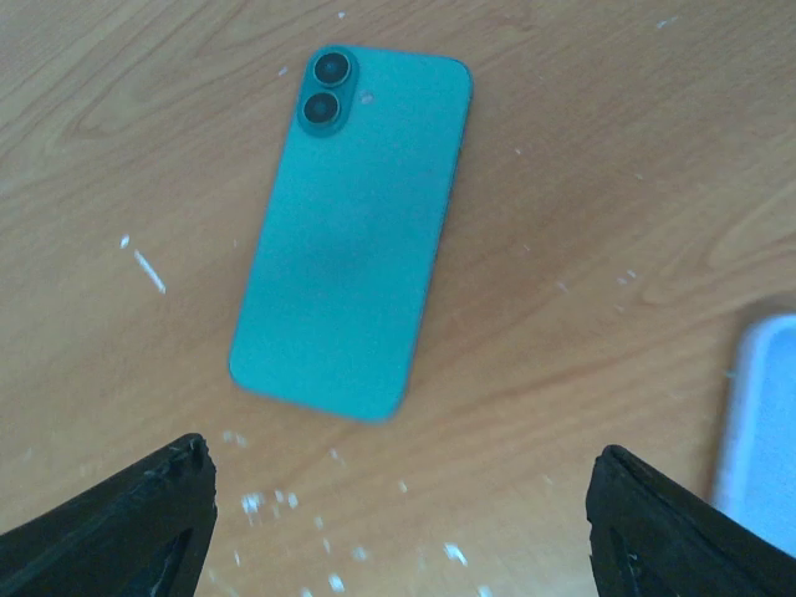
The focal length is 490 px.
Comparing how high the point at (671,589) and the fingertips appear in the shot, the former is lower.
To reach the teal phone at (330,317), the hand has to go left.
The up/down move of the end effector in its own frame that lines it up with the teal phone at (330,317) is 20mm down.
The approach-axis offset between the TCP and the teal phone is 91mm.
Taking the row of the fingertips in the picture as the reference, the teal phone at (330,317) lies above it.
